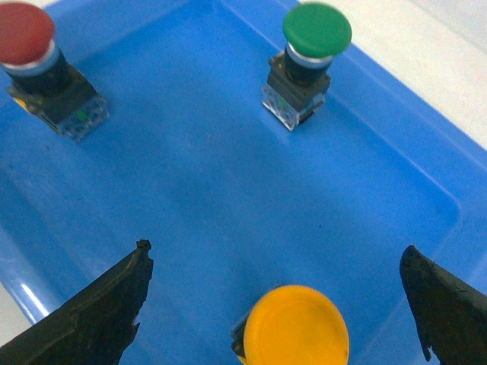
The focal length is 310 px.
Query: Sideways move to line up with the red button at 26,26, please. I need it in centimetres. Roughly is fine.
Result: left by 12 cm
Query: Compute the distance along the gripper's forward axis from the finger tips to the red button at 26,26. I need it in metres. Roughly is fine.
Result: 0.09 m
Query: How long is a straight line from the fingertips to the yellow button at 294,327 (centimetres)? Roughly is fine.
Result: 3 cm
